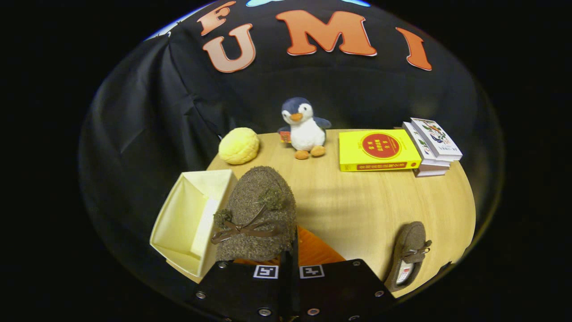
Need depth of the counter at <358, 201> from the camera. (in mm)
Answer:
It's roughly 353 millimeters from the lens.
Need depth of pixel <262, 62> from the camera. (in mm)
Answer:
It's roughly 489 millimeters from the lens.
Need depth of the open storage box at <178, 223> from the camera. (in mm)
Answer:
It's roughly 292 millimeters from the lens.
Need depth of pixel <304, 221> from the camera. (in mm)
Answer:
It's roughly 348 millimeters from the lens.
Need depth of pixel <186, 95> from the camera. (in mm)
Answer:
It's roughly 661 millimeters from the lens.
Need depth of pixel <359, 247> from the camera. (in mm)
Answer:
It's roughly 264 millimeters from the lens.
